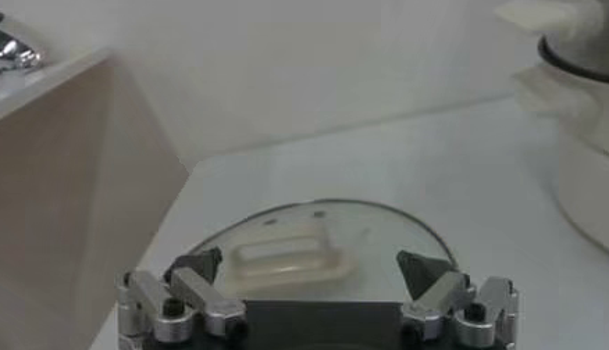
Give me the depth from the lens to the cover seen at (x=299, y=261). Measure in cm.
38.1 centimeters
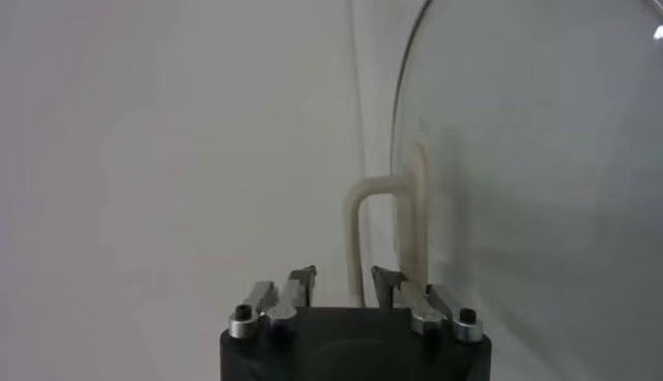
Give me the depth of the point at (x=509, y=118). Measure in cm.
13.7 centimeters
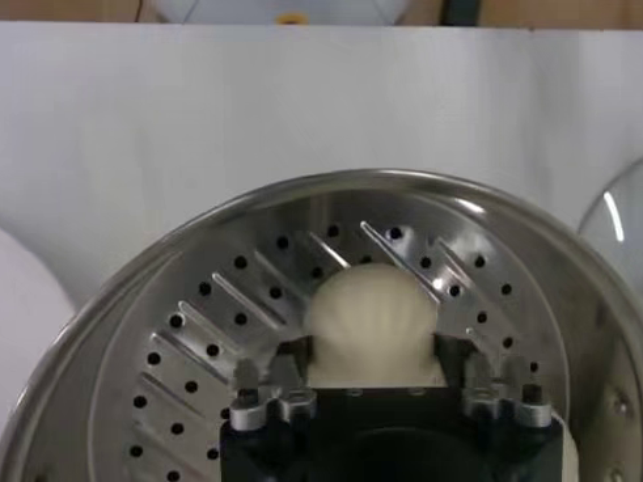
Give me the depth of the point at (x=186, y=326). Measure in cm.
23.4 centimeters
